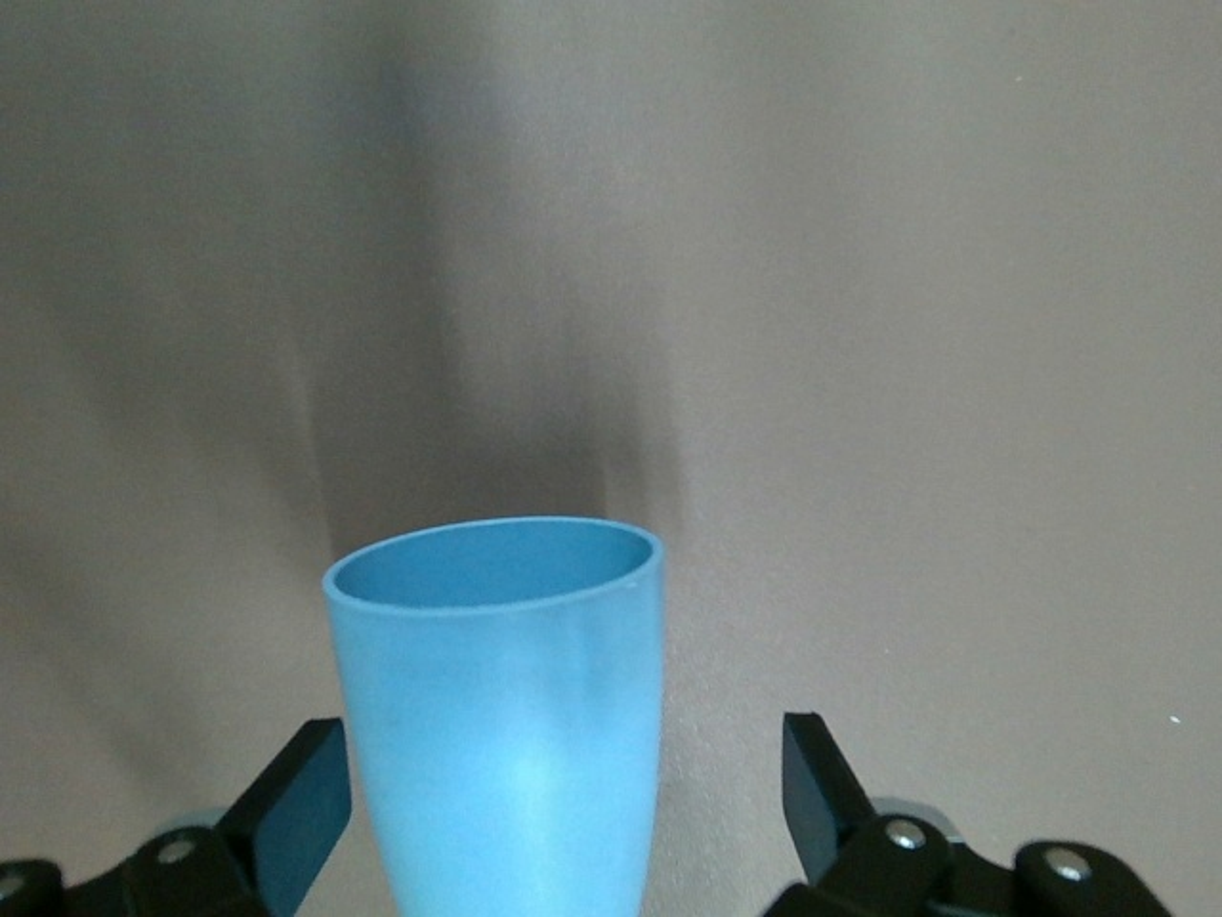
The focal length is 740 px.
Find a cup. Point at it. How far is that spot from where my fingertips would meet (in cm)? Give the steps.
Where the fingertips would meet: at (566, 730), depth ≈ 16.4 cm
Cup: at (499, 640), depth ≈ 13.4 cm
Ahead = object depth − fingertip depth = 13.4 − 16.4 = -3.0 cm
Right of the fingertips ≈ -1.0 cm
Down from the fingertips ≈ -2.7 cm
Distance = √(ahead² + right² + down²) = √((-3.0)² + (-1.0)² + (-2.7)²) = 4.2 cm
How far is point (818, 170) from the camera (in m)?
0.215
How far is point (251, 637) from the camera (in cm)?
20.2
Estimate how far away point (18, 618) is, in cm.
19.4
